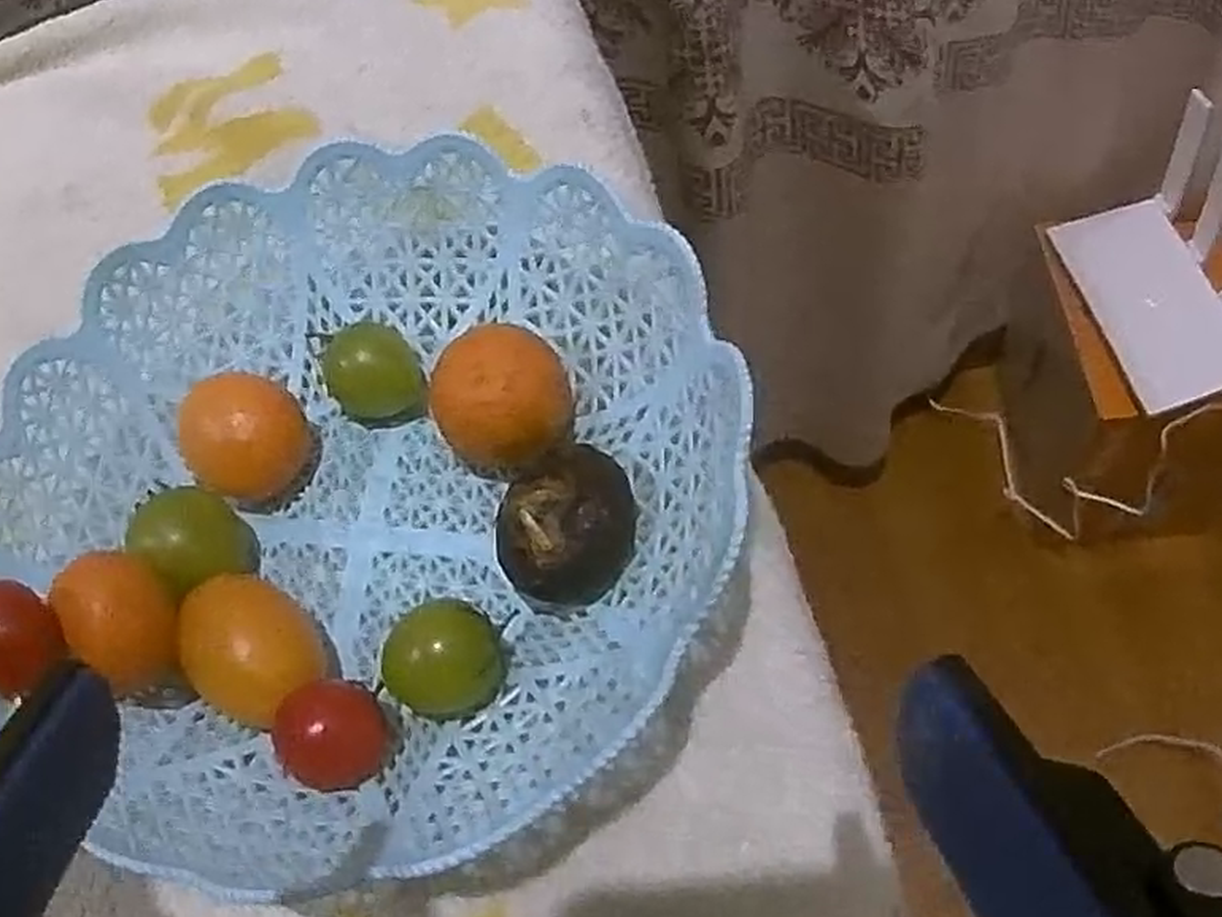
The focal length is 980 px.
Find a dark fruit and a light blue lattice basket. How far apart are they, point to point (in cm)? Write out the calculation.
Dark fruit: pixel (558, 534), depth ≈ 22.9 cm
Light blue lattice basket: pixel (434, 240), depth ≈ 29.6 cm
Difference in the image plane ≈ 8.7 cm
Depth difference = 29.6 - 22.9 = 6.7 cm
Distance = sqrt(difference in the image plane^2 + depth difference^2) = sqrt(8.7^2 + 6.7^2) = 11.0 cm
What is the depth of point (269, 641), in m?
0.230
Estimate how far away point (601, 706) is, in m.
0.201
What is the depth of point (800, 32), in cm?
59.2
